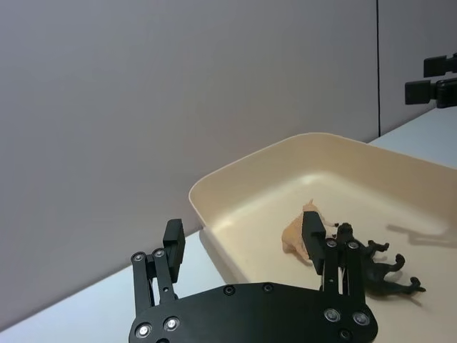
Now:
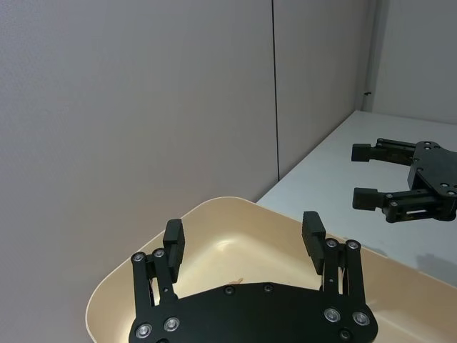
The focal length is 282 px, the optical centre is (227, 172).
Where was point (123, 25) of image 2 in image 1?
out of view
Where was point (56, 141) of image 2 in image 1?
[175, 57]
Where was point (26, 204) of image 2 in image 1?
[156, 100]
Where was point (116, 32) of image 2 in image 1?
out of view
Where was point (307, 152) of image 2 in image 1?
[421, 115]
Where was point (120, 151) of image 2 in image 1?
[219, 73]
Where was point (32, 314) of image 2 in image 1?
[155, 186]
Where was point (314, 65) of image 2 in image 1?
[430, 11]
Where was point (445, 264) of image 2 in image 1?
out of view
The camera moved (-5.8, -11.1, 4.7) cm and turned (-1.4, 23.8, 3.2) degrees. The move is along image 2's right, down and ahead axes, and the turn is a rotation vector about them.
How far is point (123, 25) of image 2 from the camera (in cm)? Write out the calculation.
In image 1: out of view, so can't triangulate
Depth by eye: about 24.0 cm
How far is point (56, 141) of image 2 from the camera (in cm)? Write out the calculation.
In image 1: (175, 57)
Lens distortion: small
Without the rotation = (175, 57) rotated by (1.4, -23.8, -3.2) degrees = (25, 33)
Disparity in y = 33 - 141 = -108 px
Pixels from centre = 33 - 172 = -139 px
Depth = (focal length * move down - pixels from centre * move ahead) / disparity = (282 * (-11.1) - (-139) * 4.7) / (-108) = (-3130.2 - (-653.3)) / (-108) = -2476.9 / (-108) = 22.9 cm
